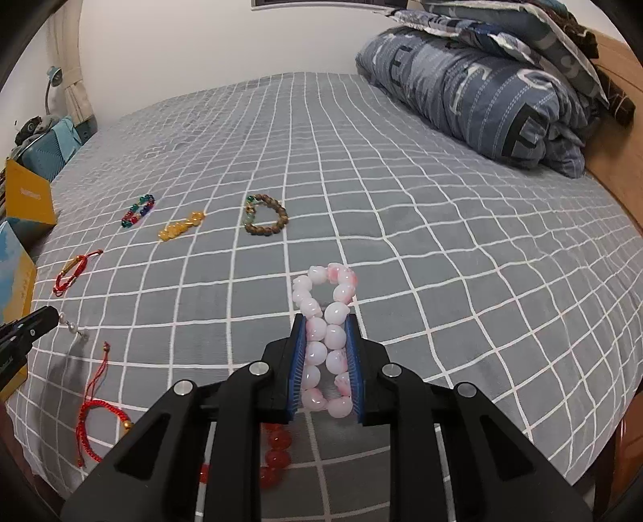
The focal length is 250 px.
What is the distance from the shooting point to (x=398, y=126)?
534 millimetres

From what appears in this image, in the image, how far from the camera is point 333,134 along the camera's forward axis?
0.47 m

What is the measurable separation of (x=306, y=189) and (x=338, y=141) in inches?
8.15

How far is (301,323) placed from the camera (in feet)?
0.35

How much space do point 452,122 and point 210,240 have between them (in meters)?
0.57

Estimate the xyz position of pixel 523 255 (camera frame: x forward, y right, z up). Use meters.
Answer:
(0.212, 0.217, 0.007)

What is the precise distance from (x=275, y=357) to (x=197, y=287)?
149mm

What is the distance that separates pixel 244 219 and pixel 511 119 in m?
0.47

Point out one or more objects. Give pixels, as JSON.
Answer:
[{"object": "pink bead bracelet", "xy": [326, 321]}]

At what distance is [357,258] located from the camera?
219 millimetres

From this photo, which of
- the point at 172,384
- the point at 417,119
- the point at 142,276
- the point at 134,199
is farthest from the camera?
the point at 417,119

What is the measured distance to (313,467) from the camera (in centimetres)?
10.6

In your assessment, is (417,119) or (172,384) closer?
(172,384)

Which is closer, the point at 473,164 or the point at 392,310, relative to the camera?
the point at 392,310

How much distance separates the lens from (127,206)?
0.30 m

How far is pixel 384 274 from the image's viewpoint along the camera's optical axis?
208 millimetres

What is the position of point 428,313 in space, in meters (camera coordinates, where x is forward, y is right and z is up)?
(0.181, 0.079, -0.041)

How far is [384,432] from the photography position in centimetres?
12.2
